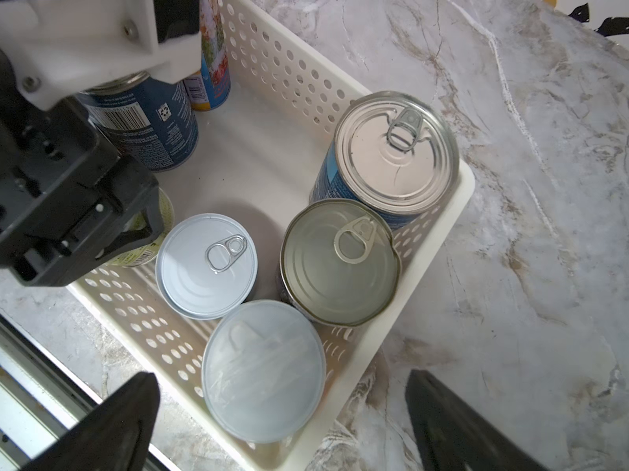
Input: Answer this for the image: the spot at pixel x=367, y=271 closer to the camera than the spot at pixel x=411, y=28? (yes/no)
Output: yes
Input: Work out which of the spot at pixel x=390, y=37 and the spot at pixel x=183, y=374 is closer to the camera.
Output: the spot at pixel x=183, y=374
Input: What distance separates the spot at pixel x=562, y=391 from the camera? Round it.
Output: about 29 centimeters
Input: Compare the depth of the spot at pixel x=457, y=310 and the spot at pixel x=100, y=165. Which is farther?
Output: the spot at pixel x=457, y=310
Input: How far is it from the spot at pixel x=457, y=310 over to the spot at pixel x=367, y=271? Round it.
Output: about 17 centimeters
